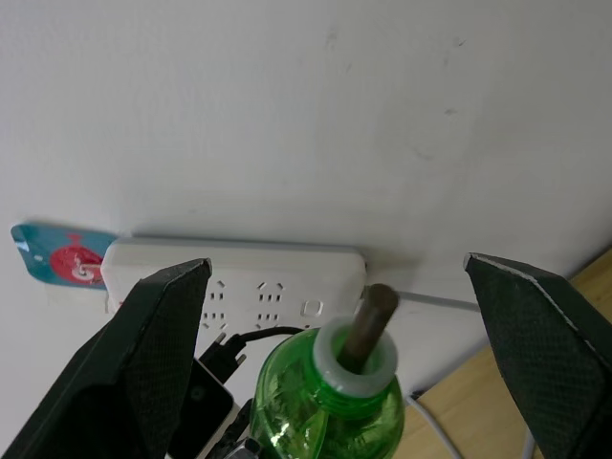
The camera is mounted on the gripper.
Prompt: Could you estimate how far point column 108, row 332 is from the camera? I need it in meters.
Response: 0.064 meters.

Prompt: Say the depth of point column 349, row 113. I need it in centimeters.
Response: Around 21.2 centimeters.

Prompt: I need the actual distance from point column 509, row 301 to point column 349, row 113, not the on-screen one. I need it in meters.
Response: About 0.155 meters apart.

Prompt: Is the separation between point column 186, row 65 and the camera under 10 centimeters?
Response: No

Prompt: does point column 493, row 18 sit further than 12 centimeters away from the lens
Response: Yes

